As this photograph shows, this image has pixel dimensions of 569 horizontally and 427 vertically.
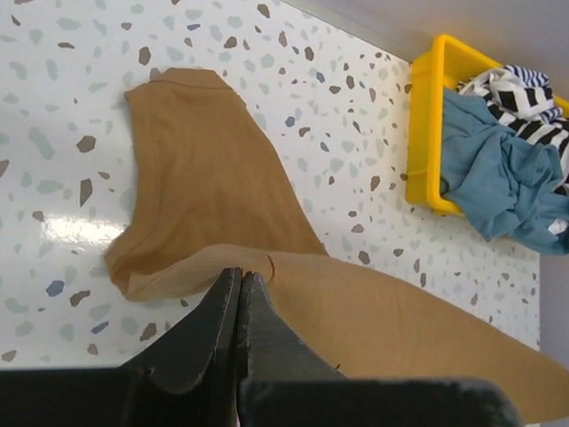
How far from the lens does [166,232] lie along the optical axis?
44.2cm

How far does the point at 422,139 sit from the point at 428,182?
0.236ft

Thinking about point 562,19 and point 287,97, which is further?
point 562,19

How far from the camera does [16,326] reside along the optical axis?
1.219 ft

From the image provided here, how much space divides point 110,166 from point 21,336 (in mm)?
168

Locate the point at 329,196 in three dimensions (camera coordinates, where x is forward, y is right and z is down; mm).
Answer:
(565, 56, -21)

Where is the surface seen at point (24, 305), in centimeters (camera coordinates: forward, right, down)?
(37.6, -22.3, 7.9)

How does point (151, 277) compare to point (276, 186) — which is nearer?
point (151, 277)

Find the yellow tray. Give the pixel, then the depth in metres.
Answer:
(421, 119), 0.625 metres

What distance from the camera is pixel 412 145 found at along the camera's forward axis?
0.637m

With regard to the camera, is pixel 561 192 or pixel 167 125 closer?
pixel 167 125

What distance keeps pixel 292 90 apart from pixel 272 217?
162 millimetres

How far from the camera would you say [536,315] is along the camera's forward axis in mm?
779

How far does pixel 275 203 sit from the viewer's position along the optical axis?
20.21 inches

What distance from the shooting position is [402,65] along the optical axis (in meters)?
0.661

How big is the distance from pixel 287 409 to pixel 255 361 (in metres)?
0.046

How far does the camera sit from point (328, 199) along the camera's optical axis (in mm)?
564

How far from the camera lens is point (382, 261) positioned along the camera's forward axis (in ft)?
1.976
